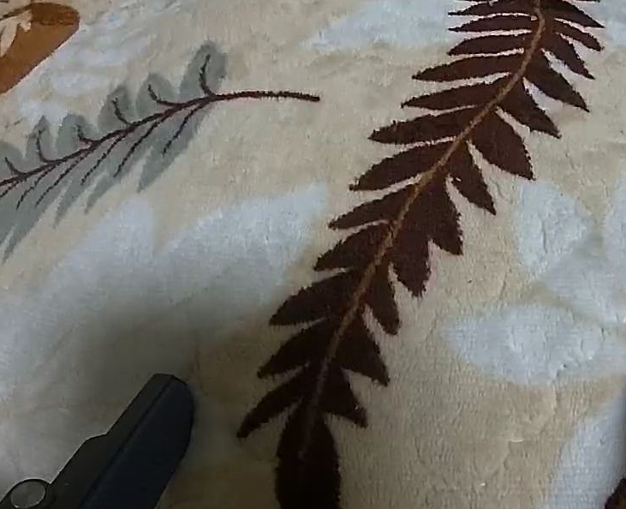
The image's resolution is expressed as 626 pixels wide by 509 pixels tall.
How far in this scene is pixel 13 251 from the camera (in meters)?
0.149

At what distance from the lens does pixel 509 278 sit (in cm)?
11.8

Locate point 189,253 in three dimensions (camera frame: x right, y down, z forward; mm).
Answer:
(-32, 0, 133)

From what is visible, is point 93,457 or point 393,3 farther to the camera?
point 393,3

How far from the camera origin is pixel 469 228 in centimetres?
12.8

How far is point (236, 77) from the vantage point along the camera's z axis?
0.168 m

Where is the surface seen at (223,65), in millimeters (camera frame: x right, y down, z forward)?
(-33, -64, 173)

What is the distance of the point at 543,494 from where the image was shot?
0.286 feet

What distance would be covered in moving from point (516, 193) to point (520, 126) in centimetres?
2.8

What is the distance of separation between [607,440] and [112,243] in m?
0.132

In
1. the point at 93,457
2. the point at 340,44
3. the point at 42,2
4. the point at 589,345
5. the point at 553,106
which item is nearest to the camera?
the point at 93,457

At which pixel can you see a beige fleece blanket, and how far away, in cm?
(593, 135), 14.2 cm

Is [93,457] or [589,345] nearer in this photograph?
[93,457]

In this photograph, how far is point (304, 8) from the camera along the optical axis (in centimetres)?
18.4

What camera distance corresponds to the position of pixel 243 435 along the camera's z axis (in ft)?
0.342

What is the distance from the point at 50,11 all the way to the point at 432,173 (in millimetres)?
235

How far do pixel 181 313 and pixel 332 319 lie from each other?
3.7cm

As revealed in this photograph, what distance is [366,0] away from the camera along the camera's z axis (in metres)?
0.187
